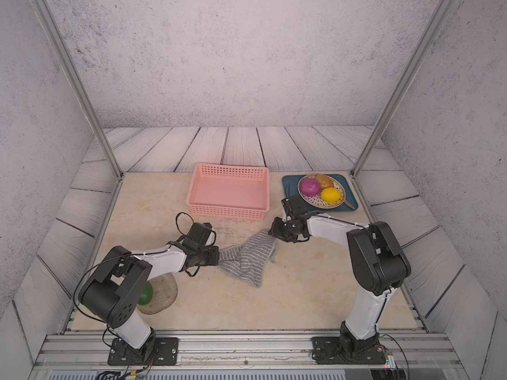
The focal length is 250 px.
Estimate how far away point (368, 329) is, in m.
0.608
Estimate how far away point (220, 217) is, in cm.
105.7
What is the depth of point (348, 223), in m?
0.599
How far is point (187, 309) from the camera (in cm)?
83.1
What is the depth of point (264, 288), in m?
0.879
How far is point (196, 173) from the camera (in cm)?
113.9
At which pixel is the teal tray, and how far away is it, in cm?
(290, 183), 117.6 cm
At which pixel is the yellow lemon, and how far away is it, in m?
(329, 194), 1.093 m
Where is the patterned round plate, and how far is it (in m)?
(321, 204), 1.095 m
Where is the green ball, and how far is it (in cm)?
(144, 298), 80.2 cm
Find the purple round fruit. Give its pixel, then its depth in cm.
(309, 186), 108.9 cm
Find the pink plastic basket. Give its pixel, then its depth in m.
(242, 186), 1.180 m
